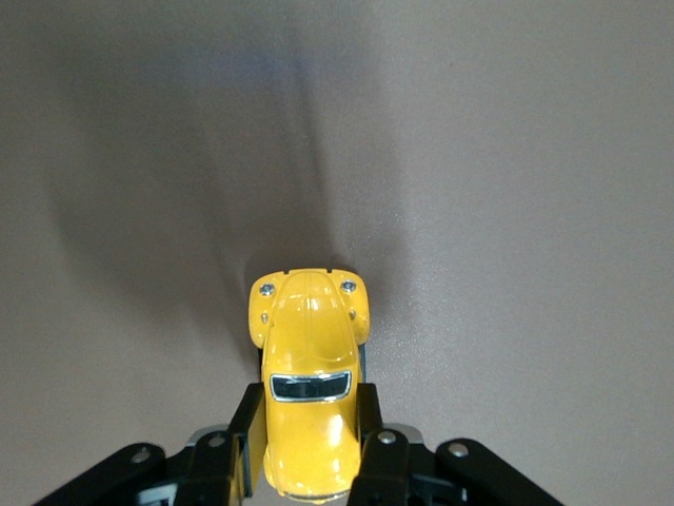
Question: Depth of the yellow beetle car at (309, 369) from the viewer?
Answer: 137 millimeters

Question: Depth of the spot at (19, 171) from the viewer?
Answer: 149 millimeters

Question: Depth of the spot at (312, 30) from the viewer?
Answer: 143 millimeters

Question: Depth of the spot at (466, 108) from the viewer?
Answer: 151 millimeters

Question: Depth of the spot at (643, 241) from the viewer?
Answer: 167 millimeters

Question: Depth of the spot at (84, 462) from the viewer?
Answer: 178 millimeters

